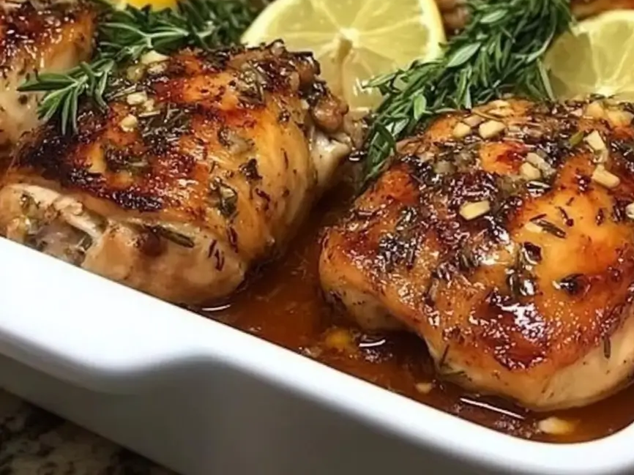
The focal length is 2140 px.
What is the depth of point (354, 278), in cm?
52.8
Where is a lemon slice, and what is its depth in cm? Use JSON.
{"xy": [355, 27], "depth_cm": 64.3}
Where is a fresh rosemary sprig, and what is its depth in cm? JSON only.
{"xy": [516, 1], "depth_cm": 63.9}
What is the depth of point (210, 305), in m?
0.552
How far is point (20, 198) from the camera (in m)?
0.549
